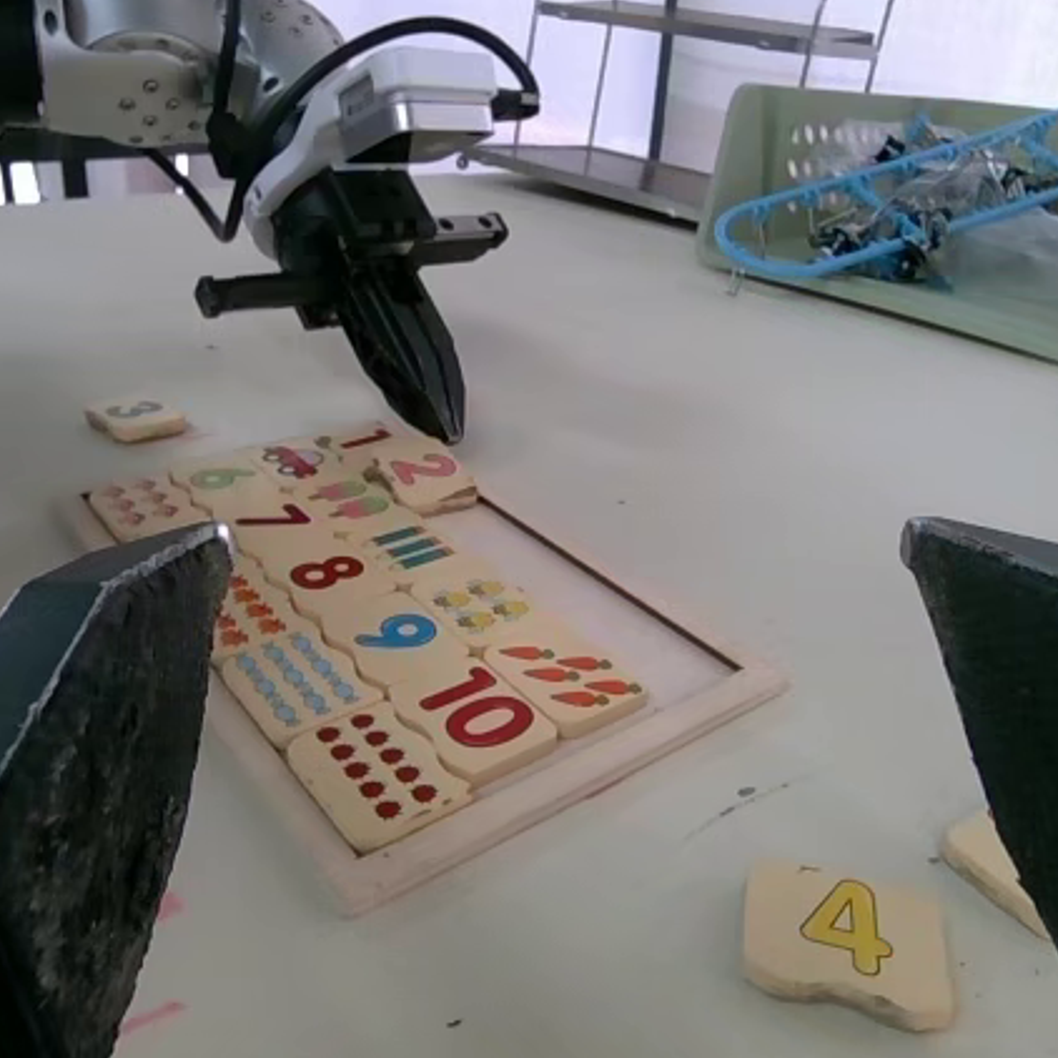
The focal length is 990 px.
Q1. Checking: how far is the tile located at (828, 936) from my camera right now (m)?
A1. Around 0.18 m.

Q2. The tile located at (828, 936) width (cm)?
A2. roughly 4 cm

